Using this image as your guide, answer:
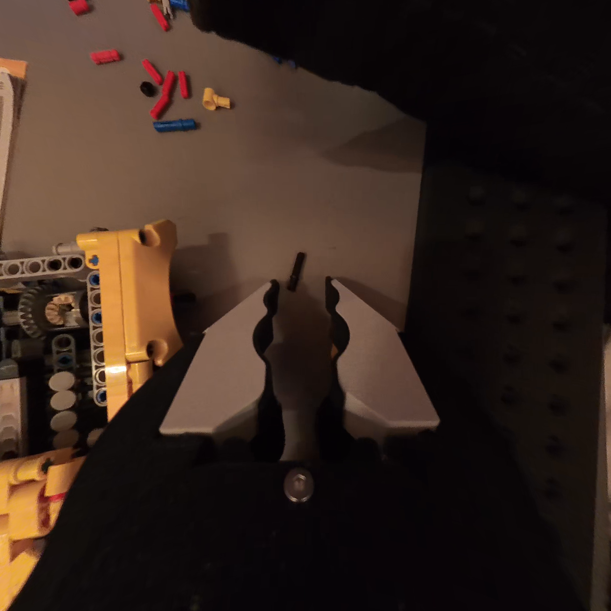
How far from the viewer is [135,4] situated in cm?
16.3

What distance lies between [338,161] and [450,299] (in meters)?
0.110

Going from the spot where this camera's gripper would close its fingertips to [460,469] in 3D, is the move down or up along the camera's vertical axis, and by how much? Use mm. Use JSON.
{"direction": "down", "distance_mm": 50}

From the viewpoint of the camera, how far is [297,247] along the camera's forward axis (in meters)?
0.159

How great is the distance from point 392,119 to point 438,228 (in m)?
0.082

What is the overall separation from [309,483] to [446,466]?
3.0 centimetres

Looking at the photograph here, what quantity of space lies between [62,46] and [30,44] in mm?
18

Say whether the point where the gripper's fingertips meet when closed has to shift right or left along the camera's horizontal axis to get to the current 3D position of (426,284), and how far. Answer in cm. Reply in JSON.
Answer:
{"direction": "right", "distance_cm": 7.1}

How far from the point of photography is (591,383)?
0.134 m

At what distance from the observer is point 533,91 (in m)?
0.098

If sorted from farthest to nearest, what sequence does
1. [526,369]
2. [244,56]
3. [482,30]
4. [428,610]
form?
[244,56], [526,369], [482,30], [428,610]

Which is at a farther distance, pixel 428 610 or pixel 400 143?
pixel 400 143

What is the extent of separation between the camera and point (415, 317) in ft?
0.497

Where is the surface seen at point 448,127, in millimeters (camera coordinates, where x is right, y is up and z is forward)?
(72, 90, 129)

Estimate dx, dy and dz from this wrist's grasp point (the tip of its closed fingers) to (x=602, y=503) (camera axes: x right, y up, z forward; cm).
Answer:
(18.1, -13.5, 0.3)

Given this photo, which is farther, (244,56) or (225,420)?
(244,56)

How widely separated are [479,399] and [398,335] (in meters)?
0.082

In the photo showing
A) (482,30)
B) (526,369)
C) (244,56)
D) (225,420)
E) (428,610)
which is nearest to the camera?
(428,610)

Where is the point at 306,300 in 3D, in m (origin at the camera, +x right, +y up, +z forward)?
(0.000, 0.003, 0.156)

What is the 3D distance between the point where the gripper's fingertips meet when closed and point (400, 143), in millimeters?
112

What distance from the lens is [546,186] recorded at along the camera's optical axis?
14.4 cm

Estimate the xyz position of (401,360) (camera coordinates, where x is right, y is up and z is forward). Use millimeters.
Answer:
(31, -18, 83)

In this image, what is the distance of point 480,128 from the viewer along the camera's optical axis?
12.1 centimetres

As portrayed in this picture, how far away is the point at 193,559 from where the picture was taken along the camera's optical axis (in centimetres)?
4.1

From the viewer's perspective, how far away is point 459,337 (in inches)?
5.51

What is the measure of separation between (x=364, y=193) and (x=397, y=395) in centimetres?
13.5

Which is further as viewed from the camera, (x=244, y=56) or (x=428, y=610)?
(x=244, y=56)
